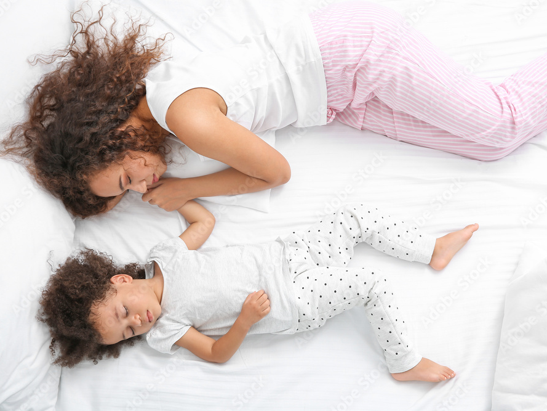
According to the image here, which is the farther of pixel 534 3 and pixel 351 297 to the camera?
pixel 534 3

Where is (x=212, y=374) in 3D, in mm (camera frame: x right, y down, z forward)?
(-183, 508, 1225)

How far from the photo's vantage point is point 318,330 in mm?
1253

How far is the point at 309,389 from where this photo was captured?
1.19m

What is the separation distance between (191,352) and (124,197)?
1.87ft

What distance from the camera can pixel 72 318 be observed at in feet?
3.79

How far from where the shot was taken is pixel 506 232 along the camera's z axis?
4.14 feet

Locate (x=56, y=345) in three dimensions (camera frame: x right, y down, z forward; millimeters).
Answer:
(-632, 408, 1198)

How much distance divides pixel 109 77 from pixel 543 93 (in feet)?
4.25

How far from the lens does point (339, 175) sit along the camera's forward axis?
1388 millimetres

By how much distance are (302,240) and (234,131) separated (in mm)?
403

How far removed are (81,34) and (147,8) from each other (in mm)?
282

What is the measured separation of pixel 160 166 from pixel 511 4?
1.34 metres

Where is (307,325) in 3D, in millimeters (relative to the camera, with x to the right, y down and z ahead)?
(102, 359, 1212)

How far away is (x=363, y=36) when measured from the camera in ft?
3.95

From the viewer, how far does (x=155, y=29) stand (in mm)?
1433

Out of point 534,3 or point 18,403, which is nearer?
point 18,403

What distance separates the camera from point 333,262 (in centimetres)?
128

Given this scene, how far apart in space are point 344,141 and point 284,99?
274mm

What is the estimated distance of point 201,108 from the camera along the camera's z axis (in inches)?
44.3
